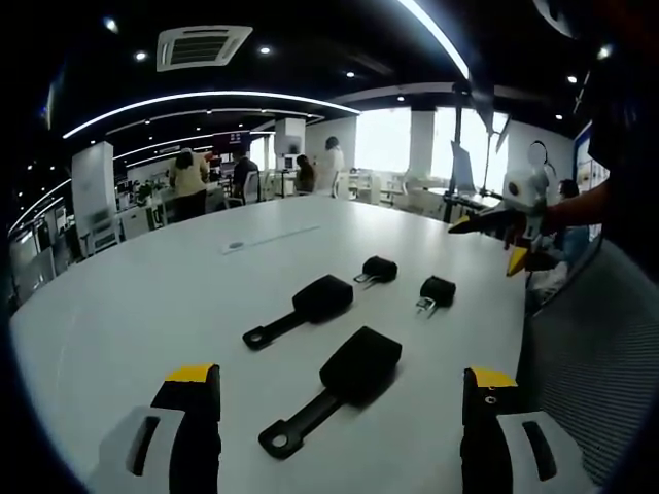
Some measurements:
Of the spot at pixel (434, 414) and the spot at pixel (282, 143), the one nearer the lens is the spot at pixel (434, 414).
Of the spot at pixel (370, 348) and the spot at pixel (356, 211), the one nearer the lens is the spot at pixel (370, 348).
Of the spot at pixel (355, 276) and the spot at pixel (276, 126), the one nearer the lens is the spot at pixel (355, 276).
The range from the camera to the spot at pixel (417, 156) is 349.9cm.
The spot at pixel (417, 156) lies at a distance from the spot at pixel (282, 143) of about 315.2cm.
